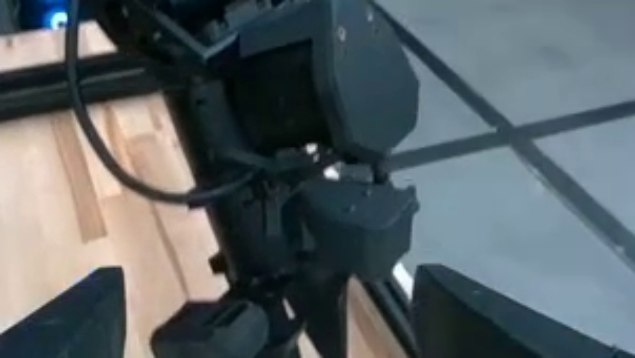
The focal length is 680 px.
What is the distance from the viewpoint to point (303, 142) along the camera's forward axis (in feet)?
1.07

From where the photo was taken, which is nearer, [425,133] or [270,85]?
[270,85]

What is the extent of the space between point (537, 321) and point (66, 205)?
578 millimetres

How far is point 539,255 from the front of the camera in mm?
1816

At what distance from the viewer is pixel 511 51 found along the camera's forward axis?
2.60 meters

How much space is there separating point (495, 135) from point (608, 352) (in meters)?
2.18

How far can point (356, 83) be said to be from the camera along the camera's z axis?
300 millimetres

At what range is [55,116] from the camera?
27.80 inches

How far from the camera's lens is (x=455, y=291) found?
0.10m

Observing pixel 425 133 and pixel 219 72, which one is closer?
pixel 219 72

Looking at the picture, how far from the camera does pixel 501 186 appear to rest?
6.606 feet

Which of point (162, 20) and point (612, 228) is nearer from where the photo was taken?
point (162, 20)

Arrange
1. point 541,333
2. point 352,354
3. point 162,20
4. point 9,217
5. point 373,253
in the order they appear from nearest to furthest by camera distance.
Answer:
1. point 541,333
2. point 162,20
3. point 373,253
4. point 352,354
5. point 9,217

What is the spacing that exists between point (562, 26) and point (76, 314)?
115.02 inches

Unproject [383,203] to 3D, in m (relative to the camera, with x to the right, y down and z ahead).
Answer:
(0.032, 0.012, 0.356)

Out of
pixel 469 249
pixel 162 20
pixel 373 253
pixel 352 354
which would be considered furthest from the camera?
pixel 469 249

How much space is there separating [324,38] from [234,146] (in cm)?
8.2

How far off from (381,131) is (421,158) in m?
1.79

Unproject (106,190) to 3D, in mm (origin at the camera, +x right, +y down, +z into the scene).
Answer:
(-199, 11, 626)

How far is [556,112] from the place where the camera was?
231.8 cm

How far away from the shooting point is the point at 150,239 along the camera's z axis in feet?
1.92

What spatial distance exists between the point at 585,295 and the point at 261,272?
5.031 ft

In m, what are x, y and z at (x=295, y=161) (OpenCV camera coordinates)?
(-0.012, -0.009, 0.354)
